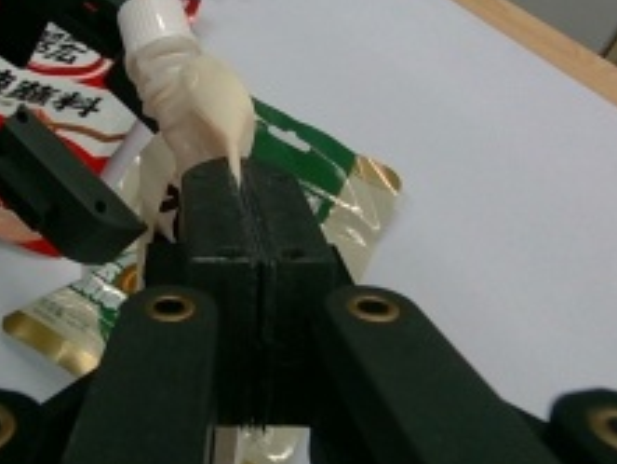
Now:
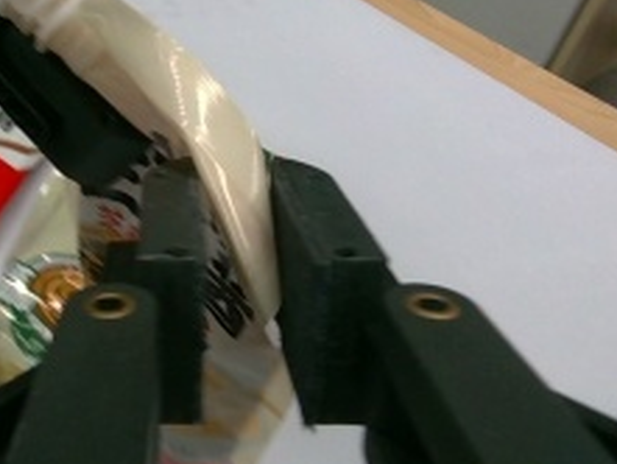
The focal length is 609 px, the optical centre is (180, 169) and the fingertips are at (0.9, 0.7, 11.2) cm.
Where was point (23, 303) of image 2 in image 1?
[111, 300]
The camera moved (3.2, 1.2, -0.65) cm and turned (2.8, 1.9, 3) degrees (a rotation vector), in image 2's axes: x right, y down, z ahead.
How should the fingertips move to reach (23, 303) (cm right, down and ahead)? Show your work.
In image 1: (111, 300)
Lens distortion: small
Without the rotation = (111, 300) rotated by (-2.8, -1.9, -3) degrees = (97, 336)
Disparity in x = 97 - 23 = 74 px
Pixels from centre = 97 - 180 = -83 px
Depth = (focal length × move right - pixels from centre × move ahead) / disparity = (609 × 3.2 - (-83) × (-0.65)) / 74 = (1948.8 - 53.95) / 74 = 1894.85 / 74 = 25.6 cm
Right of the camera = (x - centre x) × depth / focal length = (23 - 180) × 25.6 / 609 = -6.6 cm
Down from the camera = (y - centre y) × depth / focal length = (303 - 169) × 25.6 / 609 = 5.6 cm
From the fingertips = (right, down, depth) - fingertips = (-6.6, 5.6, 25.6) - (0.9, 0.7, 11.2) = (-7.5, 4.9, 14.4) cm
Would closing now pinch that exact spot? no
